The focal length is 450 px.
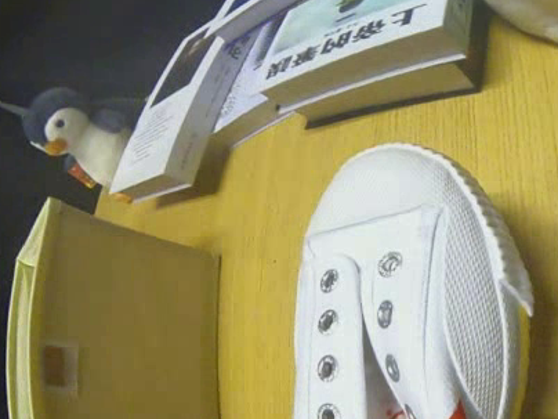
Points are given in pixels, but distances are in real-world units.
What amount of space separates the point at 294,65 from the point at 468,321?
0.280 m

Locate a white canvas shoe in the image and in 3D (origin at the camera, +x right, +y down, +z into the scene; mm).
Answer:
(403, 325), at (35, 38, 123)

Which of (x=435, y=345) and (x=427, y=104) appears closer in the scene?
(x=435, y=345)

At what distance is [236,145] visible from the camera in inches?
20.25

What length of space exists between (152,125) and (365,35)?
34.1cm

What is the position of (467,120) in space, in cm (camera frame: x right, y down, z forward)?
(12.2, -7.3, 28.7)

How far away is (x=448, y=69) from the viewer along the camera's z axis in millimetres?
275

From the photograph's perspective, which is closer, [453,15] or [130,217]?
[453,15]

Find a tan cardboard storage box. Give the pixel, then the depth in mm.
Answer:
[122, 380], 328 mm

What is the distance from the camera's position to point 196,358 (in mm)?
386

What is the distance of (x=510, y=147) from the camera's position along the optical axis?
252 millimetres

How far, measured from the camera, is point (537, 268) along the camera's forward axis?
0.202 meters

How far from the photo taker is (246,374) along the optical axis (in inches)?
14.09

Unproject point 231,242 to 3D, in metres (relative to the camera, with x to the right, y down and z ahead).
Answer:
(-0.047, 0.035, 0.445)

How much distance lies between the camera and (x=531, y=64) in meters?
0.269

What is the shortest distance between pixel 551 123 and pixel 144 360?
359 mm

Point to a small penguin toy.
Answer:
(69,130)

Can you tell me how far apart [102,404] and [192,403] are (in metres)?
0.089

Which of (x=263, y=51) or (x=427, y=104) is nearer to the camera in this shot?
(x=427, y=104)

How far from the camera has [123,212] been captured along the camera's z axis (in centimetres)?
76.1
